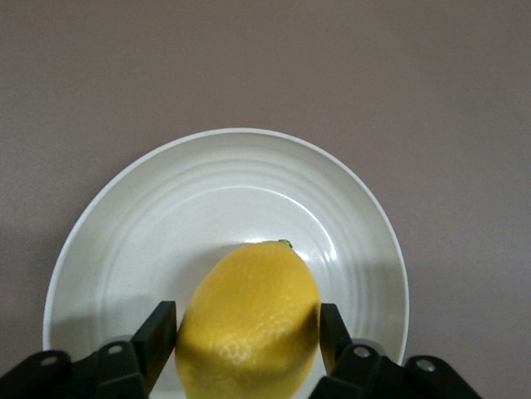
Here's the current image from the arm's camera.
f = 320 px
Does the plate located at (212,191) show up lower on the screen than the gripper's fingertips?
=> no
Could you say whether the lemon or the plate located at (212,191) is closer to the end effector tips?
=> the lemon
